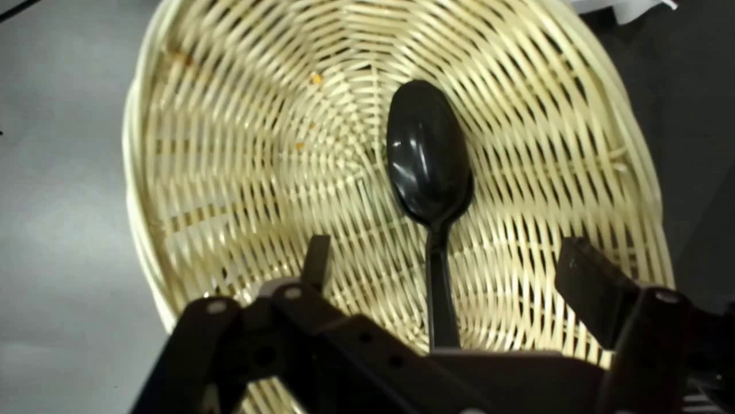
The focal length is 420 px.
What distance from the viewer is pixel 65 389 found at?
3.939 ft

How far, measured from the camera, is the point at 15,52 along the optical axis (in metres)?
0.974

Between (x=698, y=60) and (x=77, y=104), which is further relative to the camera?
(x=77, y=104)

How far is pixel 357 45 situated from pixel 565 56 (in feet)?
0.243

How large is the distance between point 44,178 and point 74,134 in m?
0.145

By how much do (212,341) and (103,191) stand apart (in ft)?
3.780

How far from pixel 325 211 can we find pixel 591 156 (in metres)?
0.110

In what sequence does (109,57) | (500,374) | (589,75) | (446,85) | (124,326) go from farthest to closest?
(124,326)
(109,57)
(446,85)
(589,75)
(500,374)

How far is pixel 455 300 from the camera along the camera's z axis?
0.200 meters

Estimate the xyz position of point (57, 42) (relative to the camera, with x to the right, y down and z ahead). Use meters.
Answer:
(-0.702, -0.373, 0.954)

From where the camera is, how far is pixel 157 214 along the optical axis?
0.149 m

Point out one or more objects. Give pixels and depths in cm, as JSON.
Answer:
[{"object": "pale oval wicker basket", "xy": [138, 190], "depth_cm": 14.2}, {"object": "black plastic spoon", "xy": [428, 150], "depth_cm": 17.1}]

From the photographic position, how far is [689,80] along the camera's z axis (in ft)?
0.578

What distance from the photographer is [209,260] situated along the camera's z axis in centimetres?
16.8

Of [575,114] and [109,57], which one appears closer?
[575,114]

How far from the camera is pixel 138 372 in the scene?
118.0cm

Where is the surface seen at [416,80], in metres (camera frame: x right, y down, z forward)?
(0.019, -0.051, 0.170)

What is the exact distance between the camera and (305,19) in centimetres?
14.8
